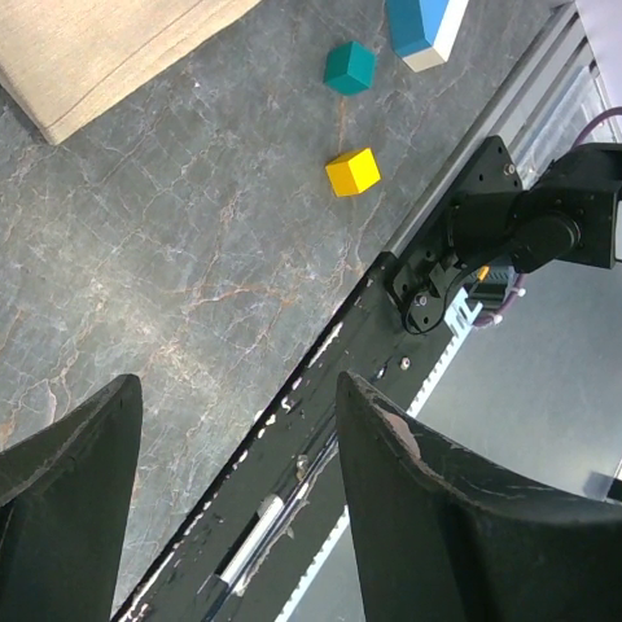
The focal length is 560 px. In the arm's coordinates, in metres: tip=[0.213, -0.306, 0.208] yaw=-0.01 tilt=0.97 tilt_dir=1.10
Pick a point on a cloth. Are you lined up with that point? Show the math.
Cloth: pixel (71, 52)
Spot straight below the gripper: (50, 332)
Offset right in the picture ≈ 0.011 m
Offset up in the picture ≈ 0.154 m
Picture right, in the arm's axes = (cos(yaw), sin(yaw)) = (cos(-0.01), sin(-0.01)) = (1.000, -0.010)
Picture up, in the arm's axes = (-sin(yaw), cos(yaw)) = (0.010, 1.000)
Move = offset right × picture right + offset up × picture up = 0.011 × (1.000, -0.010) + 0.154 × (0.010, 1.000) = (0.013, 0.154) m
New position = tip + move = (0.213, -0.306) + (0.013, 0.154) = (0.226, -0.152) m
Distance to move = √(0.013² + 0.154²) = 0.155 m
Lined up (within 0.02 m)? 0.155 ≥ 0.02, so no
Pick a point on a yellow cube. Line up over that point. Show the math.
Yellow cube: pixel (350, 171)
Spot straight below the gripper: (50, 332)
Offset right in the picture ≈ 0.207 m
Offset up in the picture ≈ 0.106 m
Picture right, in the arm's axes = (cos(yaw), sin(yaw)) = (cos(-0.01), sin(-0.01)) = (1.000, -0.010)
Picture up, in the arm's axes = (-sin(yaw), cos(yaw)) = (0.010, 1.000)
Move = offset right × picture right + offset up × picture up = 0.207 × (1.000, -0.010) + 0.106 × (0.010, 1.000) = (0.208, 0.104) m
New position = tip + move = (0.213, -0.306) + (0.208, 0.104) = (0.421, -0.202) m
Distance to move = √(0.208² + 0.104²) = 0.233 m
Lined up already (within 0.02 m)? 0.233 ≥ 0.02, so no
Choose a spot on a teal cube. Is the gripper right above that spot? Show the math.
Teal cube: pixel (350, 61)
Spot straight below the gripper: (50, 332)
Offset right in the picture ≈ 0.203 m
Offset up in the picture ≈ 0.182 m
Picture right, in the arm's axes = (cos(yaw), sin(yaw)) = (cos(-0.01), sin(-0.01)) = (1.000, -0.010)
Picture up, in the arm's axes = (-sin(yaw), cos(yaw)) = (0.010, 1.000)
Move = offset right × picture right + offset up × picture up = 0.203 × (1.000, -0.010) + 0.182 × (0.010, 1.000) = (0.205, 0.180) m
New position = tip + move = (0.213, -0.306) + (0.205, 0.180) = (0.418, -0.126) m
Distance to move = √(0.205² + 0.180²) = 0.273 m
Lined up (within 0.02 m)? 0.273 ≥ 0.02, so no
